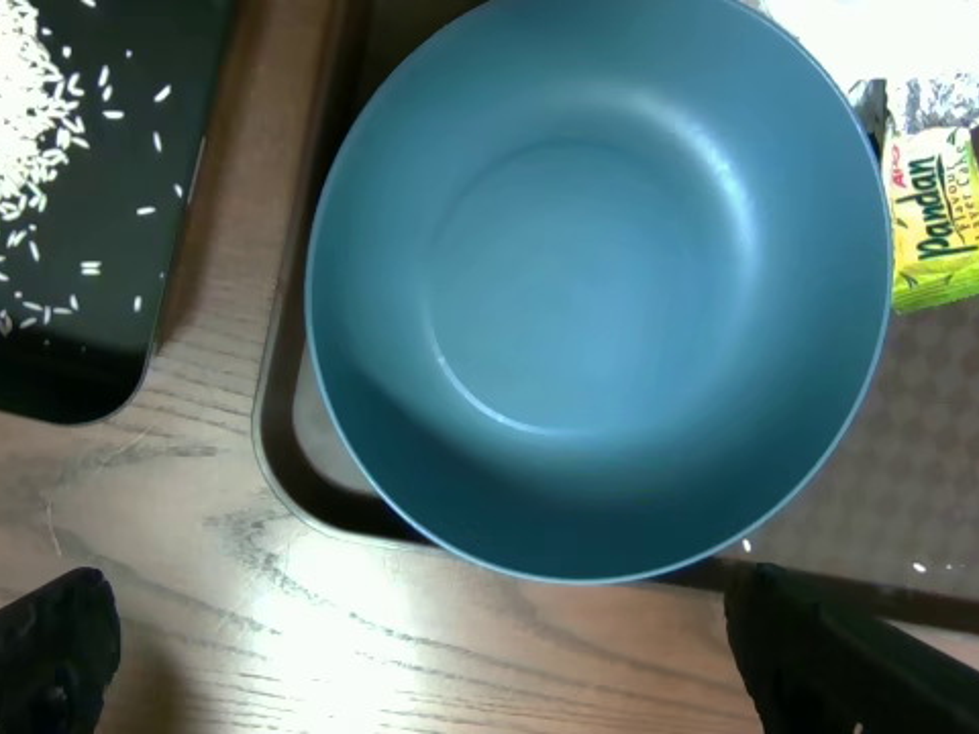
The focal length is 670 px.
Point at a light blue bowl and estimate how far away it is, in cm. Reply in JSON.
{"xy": [598, 292], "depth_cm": 27.0}
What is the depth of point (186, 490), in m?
0.270
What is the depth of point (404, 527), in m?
0.279
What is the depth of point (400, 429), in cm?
25.6
